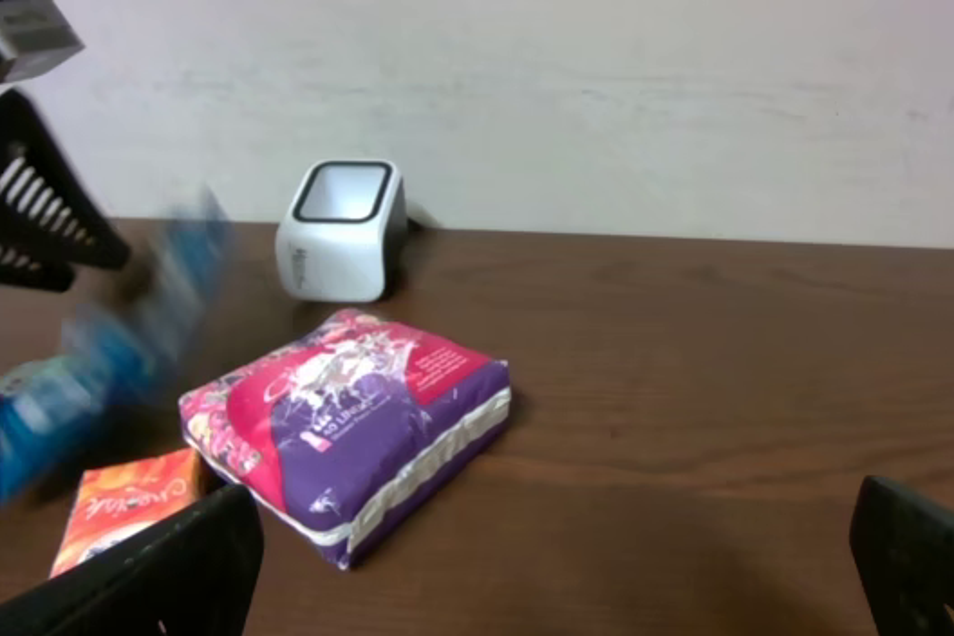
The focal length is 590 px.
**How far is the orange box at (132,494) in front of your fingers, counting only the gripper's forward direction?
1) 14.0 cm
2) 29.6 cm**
1)

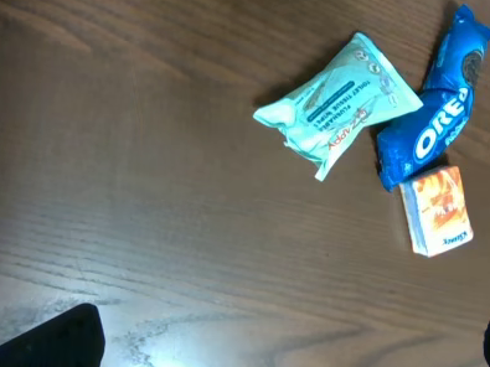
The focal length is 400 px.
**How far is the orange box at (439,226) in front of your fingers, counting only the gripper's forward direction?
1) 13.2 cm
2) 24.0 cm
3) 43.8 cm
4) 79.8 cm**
2)

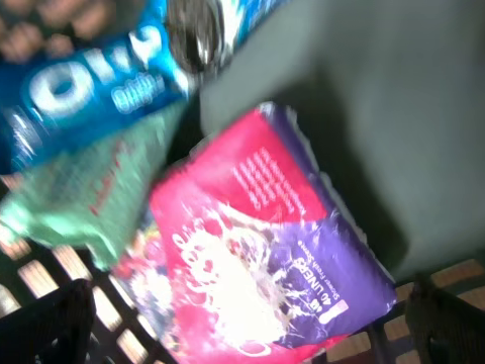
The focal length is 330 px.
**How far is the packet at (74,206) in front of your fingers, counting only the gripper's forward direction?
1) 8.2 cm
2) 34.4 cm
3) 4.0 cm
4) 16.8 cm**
1)

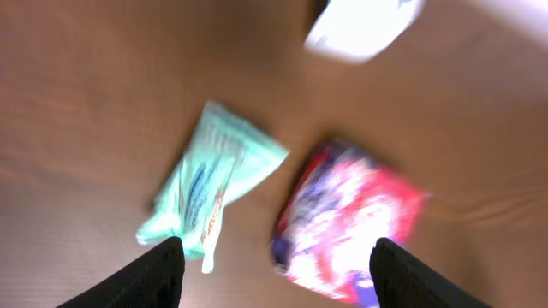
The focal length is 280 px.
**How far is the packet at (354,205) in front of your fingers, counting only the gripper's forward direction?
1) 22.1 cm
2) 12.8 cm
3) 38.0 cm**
2)

